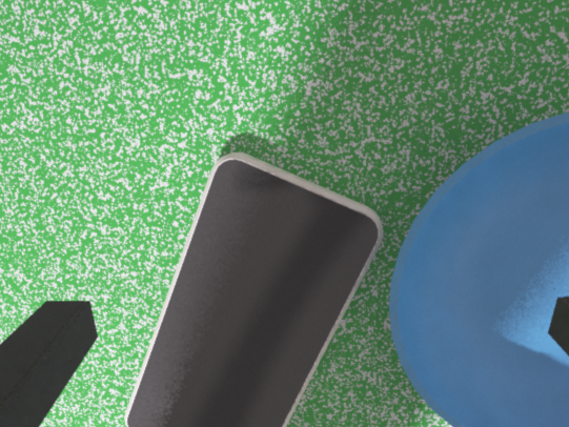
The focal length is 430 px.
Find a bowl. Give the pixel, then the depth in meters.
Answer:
[509, 283], 0.166 meters

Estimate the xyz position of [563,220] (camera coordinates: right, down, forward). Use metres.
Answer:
(0.103, 0.003, 0.157)

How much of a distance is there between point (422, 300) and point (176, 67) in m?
0.129

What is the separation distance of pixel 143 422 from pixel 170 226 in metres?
0.098

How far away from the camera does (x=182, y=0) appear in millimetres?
161

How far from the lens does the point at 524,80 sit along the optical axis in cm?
15.1

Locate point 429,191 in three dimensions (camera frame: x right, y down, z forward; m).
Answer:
(0.056, -0.008, 0.165)

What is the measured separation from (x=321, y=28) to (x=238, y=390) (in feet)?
0.504

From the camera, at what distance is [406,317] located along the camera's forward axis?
0.509 ft

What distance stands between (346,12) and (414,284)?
0.331 feet

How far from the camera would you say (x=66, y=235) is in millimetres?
192

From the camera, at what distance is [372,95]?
0.160 meters

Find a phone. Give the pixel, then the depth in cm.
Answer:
(249, 313), 18.0 cm

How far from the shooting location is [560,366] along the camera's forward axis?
0.169 meters

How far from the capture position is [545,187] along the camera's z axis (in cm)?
15.5

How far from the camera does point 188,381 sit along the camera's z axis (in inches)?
7.60
